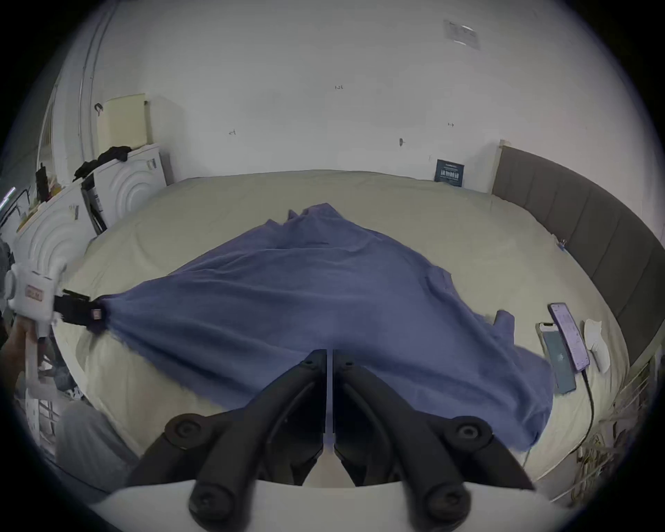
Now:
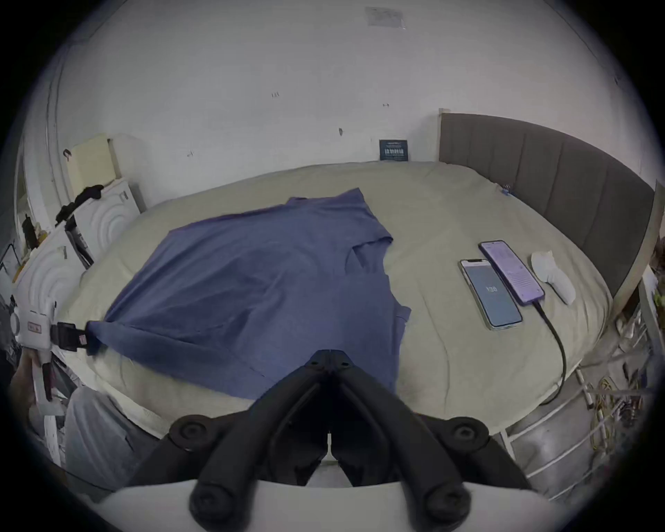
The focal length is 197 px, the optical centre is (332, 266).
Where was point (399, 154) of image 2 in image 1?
[453, 178]
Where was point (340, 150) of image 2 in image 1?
[396, 162]
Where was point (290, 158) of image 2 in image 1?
[342, 159]
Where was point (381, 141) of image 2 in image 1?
[439, 161]
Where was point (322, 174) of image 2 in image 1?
[382, 185]
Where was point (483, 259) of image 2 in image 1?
[553, 323]
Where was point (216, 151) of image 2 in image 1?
[262, 135]
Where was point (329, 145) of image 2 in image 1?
[385, 154]
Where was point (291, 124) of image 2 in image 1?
[350, 123]
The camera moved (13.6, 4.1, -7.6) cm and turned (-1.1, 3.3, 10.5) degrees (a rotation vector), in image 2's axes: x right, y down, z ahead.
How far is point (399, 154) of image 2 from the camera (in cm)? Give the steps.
Same point in image 1: (453, 178)
Lens distortion: too large to triangulate
Estimated depth ≈ 103.0 cm
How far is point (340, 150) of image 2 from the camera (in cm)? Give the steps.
Same point in image 1: (396, 162)
Lens distortion: too large to triangulate
Estimated depth ≈ 102.6 cm
